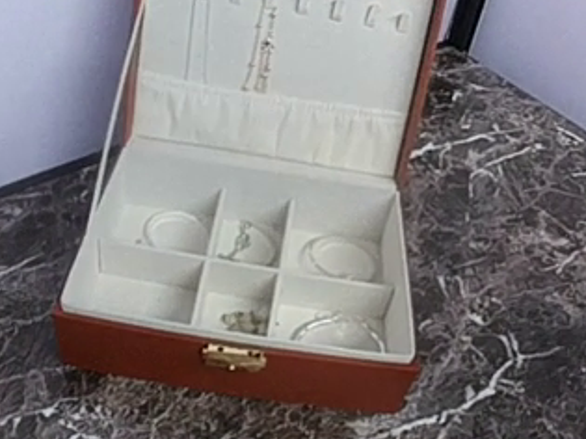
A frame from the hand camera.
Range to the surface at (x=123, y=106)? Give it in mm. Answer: Depth: 496 millimeters.
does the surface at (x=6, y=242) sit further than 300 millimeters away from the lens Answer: yes
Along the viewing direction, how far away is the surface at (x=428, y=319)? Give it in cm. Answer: I'd estimate 49.4 centimeters.
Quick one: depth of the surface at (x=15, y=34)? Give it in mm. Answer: Approximately 464 millimeters.
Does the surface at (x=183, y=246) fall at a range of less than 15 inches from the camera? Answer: no
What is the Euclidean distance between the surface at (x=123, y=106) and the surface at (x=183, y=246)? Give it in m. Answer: It comes to 0.121 meters.
